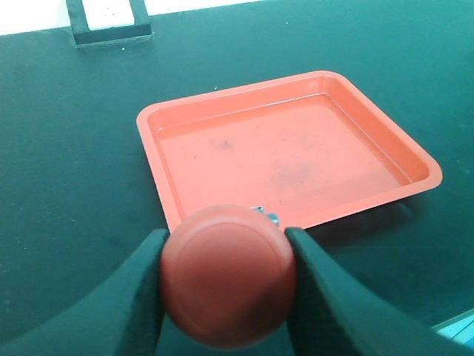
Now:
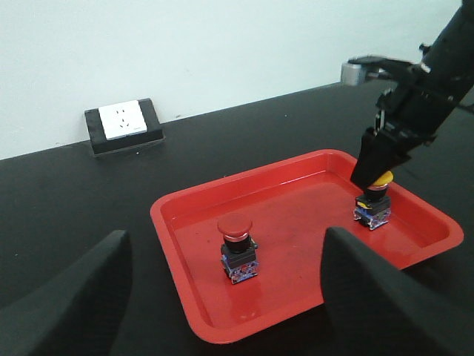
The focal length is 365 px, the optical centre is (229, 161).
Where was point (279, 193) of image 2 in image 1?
[270, 113]
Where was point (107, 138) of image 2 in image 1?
[90, 27]
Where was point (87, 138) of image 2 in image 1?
[68, 24]
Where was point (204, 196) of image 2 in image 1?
[193, 109]
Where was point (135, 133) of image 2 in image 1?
[121, 25]
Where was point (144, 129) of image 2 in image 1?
[131, 21]
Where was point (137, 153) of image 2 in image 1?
[122, 48]
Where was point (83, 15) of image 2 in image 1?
out of view
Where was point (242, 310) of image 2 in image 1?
hidden
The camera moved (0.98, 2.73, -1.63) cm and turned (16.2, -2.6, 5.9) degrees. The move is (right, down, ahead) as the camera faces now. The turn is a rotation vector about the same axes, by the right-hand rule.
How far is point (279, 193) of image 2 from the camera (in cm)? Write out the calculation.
Match in image 1: (270, 113)
Lens distortion: small
Corrected for the turn = (270, 113) rotated by (-16.2, 2.6, -5.9) degrees = (287, 212)
Disparity in y = 212 - 193 = 19 px
Pixels from centre = 212 - 161 = 51 px
Depth = (focal length * move down - pixels from centre * move ahead) / disparity = (365 * 2.73 - 51 * (-1.63)) / 19 = (996.45 - (-83.13)) / 19 = 1079.58 / 19 = 56.8 cm
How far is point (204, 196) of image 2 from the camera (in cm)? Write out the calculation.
Match in image 1: (193, 109)
Lens distortion: small
Corrected for the turn = (193, 109) rotated by (-16.2, 2.6, -5.9) degrees = (210, 216)
Disparity in y = 216 - 196 = 20 px
Pixels from centre = 216 - 161 = 55 px
Depth = (focal length * move down - pixels from centre * move ahead) / disparity = (365 * 2.73 - 55 * (-1.63)) / 20 = (996.45 - (-89.65)) / 20 = 1086.1 / 20 = 54.3 cm
